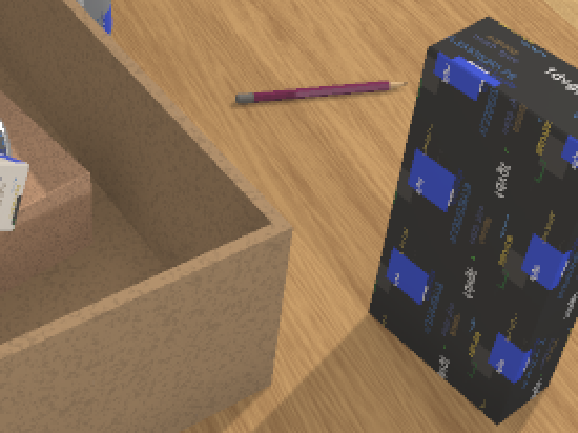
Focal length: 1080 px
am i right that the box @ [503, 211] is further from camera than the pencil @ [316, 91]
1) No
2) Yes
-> 1
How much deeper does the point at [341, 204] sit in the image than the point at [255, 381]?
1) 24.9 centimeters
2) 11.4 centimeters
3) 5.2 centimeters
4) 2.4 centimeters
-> 2
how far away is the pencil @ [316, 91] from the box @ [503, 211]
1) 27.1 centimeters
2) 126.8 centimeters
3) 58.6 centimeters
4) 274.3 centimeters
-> 1
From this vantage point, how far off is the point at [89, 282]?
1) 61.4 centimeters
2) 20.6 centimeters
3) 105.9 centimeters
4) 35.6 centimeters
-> 1
